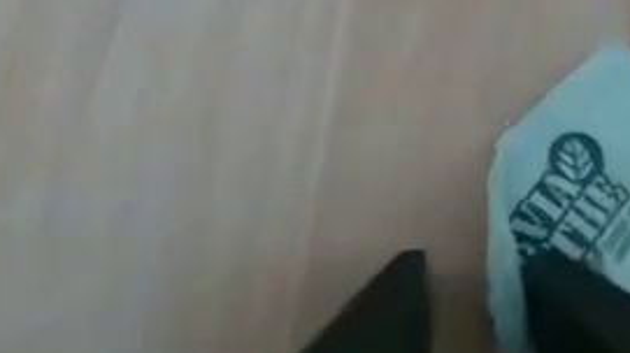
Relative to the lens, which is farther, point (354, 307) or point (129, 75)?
point (129, 75)

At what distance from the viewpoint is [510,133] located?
112 millimetres

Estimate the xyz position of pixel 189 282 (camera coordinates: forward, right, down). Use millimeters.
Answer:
(105, -17, 14)

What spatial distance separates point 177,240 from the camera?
0.106 m

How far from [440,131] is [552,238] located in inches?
0.91

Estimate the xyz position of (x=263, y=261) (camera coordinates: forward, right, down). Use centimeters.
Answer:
(10.6, -0.7, 1.2)

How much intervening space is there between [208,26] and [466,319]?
56mm

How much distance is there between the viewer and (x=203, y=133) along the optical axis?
109mm

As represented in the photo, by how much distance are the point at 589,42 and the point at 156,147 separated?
2.70 inches

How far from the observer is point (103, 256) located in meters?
0.105

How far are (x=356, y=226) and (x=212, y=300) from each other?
0.073 feet

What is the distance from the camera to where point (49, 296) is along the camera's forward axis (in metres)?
0.103

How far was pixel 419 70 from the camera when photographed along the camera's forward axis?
11.3cm

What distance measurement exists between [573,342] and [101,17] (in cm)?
7.7

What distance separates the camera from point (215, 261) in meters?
0.106

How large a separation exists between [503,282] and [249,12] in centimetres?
5.4

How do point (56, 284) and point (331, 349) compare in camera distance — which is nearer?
point (331, 349)

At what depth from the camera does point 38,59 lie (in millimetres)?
108

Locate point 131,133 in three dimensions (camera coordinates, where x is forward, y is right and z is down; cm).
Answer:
(10.8, -2.5, -0.6)

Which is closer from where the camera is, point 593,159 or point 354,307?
point 354,307

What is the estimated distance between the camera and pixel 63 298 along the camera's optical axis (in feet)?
0.339
